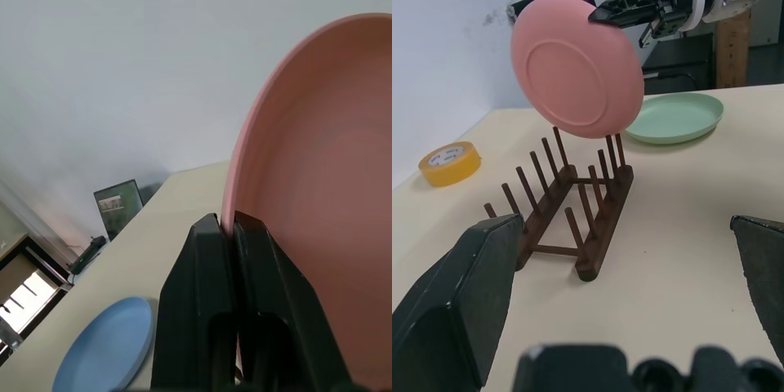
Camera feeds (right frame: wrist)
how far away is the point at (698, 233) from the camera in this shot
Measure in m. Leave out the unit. 0.360
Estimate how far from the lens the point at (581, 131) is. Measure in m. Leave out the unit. 0.409
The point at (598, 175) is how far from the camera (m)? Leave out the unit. 0.505
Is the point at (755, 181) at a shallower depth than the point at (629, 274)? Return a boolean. false
